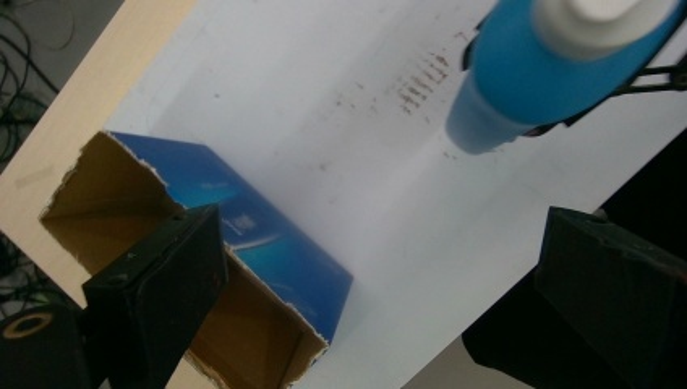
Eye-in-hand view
Is the box seen at x=268, y=243 more remote from the camera than the spot at pixel x=422, y=148?
a: No b: Yes
a
From the camera, how far is the spot at pixel x=475, y=284?
a: 41.1 cm b: 9.0 cm c: 4.2 cm d: 19.2 cm
a
How far from the camera would you say the spot at pixel x=657, y=107 is?
a: 17.4 cm b: 37.3 cm c: 80.0 cm
b
From where this photo was taken, how far away is the spot at pixel x=44, y=190?
a: 47.2 cm b: 102.3 cm c: 221.9 cm d: 481.0 cm
a
Quick one: the spot at pixel x=285, y=216 nearer the lens than the spot at pixel x=507, y=313?
a: Yes b: No
a
